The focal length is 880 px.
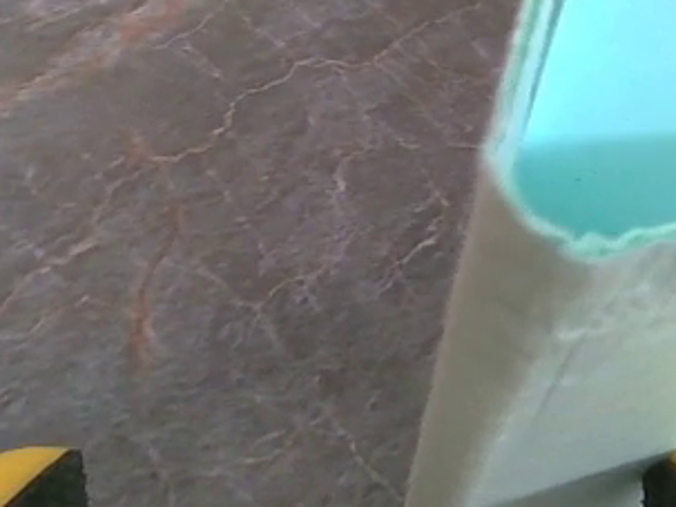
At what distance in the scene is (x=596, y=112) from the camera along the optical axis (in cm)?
7.7

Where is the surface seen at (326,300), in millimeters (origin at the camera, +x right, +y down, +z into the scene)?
(-2, 8, 154)

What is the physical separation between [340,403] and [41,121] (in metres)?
0.07

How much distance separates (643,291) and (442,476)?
3.6cm

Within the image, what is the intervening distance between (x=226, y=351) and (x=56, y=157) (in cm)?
4.8

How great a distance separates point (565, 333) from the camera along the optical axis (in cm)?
6.3

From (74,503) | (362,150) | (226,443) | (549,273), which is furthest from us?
(362,150)

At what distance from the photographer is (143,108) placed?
16.6 cm

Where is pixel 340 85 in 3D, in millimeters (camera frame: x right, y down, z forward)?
(1, -34, 177)

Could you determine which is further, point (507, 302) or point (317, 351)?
point (317, 351)

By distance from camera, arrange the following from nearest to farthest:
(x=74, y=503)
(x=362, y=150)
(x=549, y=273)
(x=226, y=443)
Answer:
1. (x=549, y=273)
2. (x=74, y=503)
3. (x=226, y=443)
4. (x=362, y=150)

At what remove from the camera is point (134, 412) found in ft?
0.46

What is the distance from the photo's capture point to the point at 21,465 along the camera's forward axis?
87 mm

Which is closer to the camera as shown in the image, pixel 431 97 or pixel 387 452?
pixel 387 452

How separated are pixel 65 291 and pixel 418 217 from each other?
6.4 centimetres

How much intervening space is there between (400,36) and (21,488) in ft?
0.43

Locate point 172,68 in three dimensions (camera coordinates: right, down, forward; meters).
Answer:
(-0.033, -0.037, 0.172)

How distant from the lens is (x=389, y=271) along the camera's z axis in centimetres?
15.9

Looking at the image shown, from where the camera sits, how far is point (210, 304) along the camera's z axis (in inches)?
5.89

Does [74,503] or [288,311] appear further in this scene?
[288,311]

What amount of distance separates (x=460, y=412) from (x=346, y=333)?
0.246 ft

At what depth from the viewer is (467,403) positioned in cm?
7.5

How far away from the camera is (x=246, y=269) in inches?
6.06
